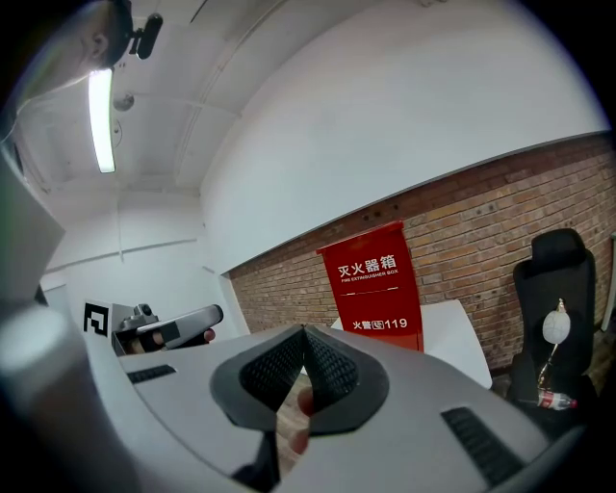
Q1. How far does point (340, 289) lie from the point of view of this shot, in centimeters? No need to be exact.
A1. 60 cm.

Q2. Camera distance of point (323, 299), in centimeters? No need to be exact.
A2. 121 cm.

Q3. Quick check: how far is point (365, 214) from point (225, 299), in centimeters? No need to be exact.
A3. 244 cm.

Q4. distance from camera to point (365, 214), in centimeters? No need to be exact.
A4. 90 cm.

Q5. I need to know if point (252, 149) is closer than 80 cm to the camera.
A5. Nope.

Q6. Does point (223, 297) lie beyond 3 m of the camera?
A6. Nope.

